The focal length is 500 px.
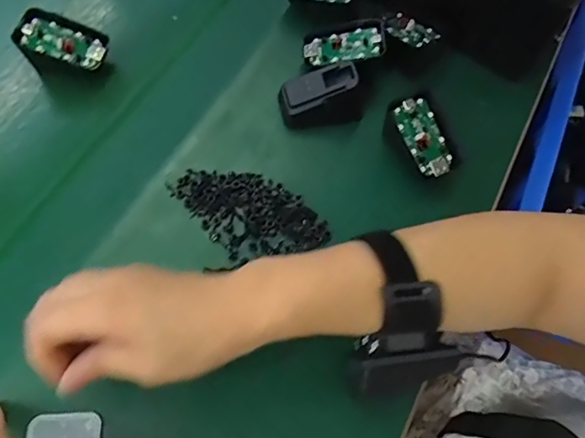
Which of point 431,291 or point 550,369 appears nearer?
point 431,291

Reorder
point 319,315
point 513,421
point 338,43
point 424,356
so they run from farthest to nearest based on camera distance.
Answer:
point 338,43
point 513,421
point 424,356
point 319,315

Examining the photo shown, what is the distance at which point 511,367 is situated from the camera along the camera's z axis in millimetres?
460

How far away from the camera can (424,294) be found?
11.21 inches

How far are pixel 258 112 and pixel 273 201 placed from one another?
0.088m

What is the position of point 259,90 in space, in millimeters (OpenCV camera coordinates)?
(-29, -113, 438)

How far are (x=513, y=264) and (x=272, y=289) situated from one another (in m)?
0.144

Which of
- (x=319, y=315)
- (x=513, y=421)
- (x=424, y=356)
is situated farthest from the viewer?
(x=513, y=421)

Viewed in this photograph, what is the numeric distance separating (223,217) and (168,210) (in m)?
0.043

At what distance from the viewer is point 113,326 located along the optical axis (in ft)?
0.827

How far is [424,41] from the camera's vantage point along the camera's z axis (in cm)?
42.0

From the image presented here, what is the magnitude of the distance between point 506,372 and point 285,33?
375mm

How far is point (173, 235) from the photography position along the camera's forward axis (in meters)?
0.377

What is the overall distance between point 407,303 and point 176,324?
0.418 feet

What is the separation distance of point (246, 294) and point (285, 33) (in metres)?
0.297

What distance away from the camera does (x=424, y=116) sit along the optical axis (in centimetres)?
39.7

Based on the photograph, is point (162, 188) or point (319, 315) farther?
point (162, 188)

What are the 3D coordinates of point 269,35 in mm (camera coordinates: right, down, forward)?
(-21, -170, 463)

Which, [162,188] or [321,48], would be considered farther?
[321,48]

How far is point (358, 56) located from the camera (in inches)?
16.46

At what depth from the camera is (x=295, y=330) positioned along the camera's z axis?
0.275 metres

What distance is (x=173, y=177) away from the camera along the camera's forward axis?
39.0 centimetres

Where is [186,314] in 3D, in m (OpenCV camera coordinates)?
(-0.054, 0.049, 0.256)
